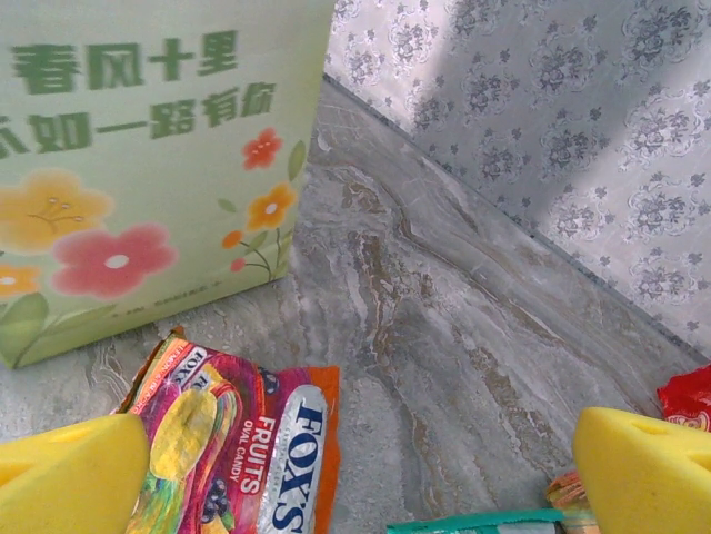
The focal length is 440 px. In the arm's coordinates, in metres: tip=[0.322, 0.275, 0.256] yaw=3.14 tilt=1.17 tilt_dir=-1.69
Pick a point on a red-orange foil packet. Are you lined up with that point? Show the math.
Red-orange foil packet: pixel (684, 397)
Going straight down, the gripper lands: below the image
Gap right in the image ≈ 0.361 m
Gap up in the image ≈ 0.129 m
Image right, in the arm's axes = (cos(yaw), sin(yaw)) = (cos(3.14), sin(3.14)) = (-1.000, 0.002)
Image up, in the arm's axes = (-sin(yaw), cos(yaw)) = (-0.002, -1.000)
Move = gap right · image right + gap up · image up = 0.361 · (-1.000, 0.002) + 0.129 · (-0.002, -1.000) = (-0.361, -0.128) m
Goal = tip + move = (0.322, 0.275) + (-0.361, -0.128) = (-0.039, 0.147) m
Distance to move = √((-0.361)² + (-0.128)²) = 0.383 m
Lined up (within 0.02 m)? 0.383 ≥ 0.02, so no
